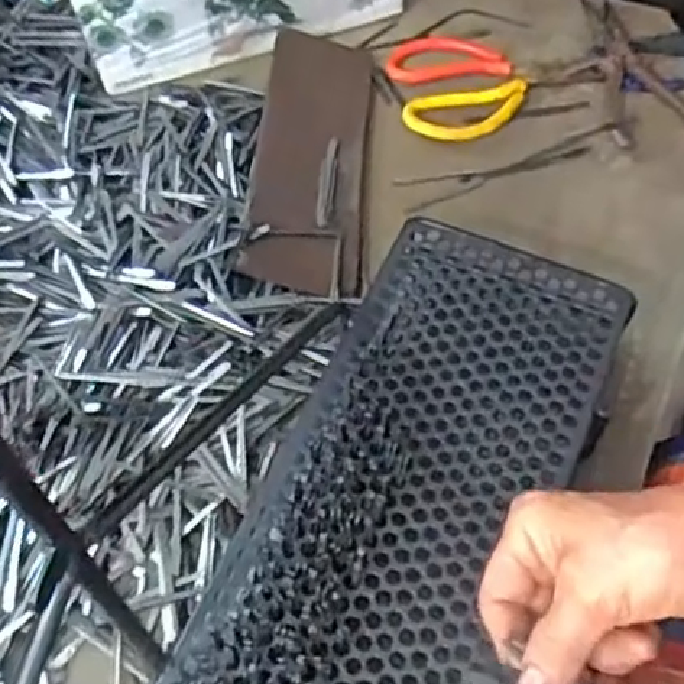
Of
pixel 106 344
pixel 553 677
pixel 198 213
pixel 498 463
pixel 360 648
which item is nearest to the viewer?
pixel 553 677

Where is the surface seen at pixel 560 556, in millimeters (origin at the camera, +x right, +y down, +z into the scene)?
(91, 89, 363)

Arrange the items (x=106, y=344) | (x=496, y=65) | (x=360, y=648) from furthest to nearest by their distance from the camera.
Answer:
1. (x=496, y=65)
2. (x=106, y=344)
3. (x=360, y=648)

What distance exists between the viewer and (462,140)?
2.225 feet

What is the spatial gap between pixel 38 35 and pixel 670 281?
0.577 m

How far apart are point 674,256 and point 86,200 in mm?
430

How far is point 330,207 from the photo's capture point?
0.631m

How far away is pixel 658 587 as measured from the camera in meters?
0.339

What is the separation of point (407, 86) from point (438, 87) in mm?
28

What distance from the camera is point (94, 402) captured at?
0.537 m

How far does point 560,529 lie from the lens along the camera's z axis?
36.7cm

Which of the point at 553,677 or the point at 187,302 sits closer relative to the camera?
the point at 553,677

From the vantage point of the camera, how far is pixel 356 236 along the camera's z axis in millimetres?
625

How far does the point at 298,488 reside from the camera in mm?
451

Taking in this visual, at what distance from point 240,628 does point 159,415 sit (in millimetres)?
175

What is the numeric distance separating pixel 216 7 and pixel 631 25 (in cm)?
35.5

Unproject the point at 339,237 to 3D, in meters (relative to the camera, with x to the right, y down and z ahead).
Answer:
(-0.002, -0.076, 0.620)

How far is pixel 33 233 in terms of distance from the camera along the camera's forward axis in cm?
63.8

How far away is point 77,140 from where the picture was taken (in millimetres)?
692

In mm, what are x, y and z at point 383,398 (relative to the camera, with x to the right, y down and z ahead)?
(23, 31, 483)

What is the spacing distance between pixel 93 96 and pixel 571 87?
40.7 centimetres

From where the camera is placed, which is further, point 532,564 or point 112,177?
point 112,177

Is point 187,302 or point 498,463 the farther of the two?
point 187,302
